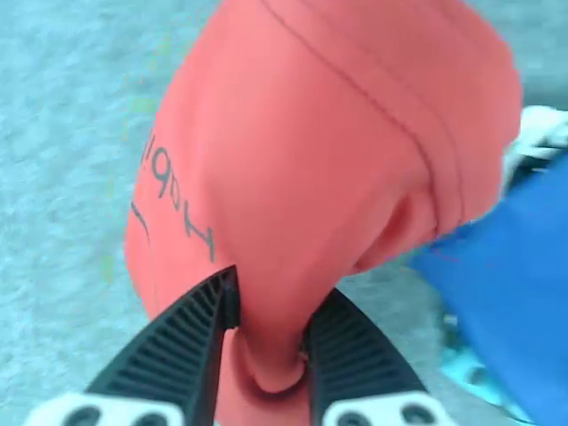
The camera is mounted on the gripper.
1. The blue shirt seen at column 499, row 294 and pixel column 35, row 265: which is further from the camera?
Pixel column 35, row 265.
